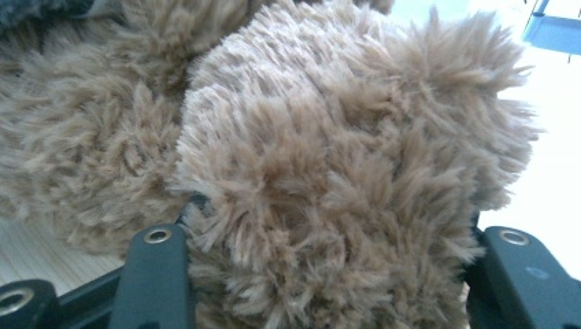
Q1. How much distance separates the camera from point (159, 198)?
A1. Somewhere near 0.101 m.

Q2. Quick one: depth of the bear at (329, 170)?
A2. Around 0.068 m.

Q3. Please verify whether the lens is less than 0.1 m from point (387, 154).
A3. yes

Q4. How far does the camera sit from point (324, 111)?
A4. Roughly 0.070 m.

Q5. What's the depth to point (318, 172)?
A5. Depth: 0.068 m.

Q6. how far away is point (413, 248) from the camera in this shot
A6. About 0.067 m.

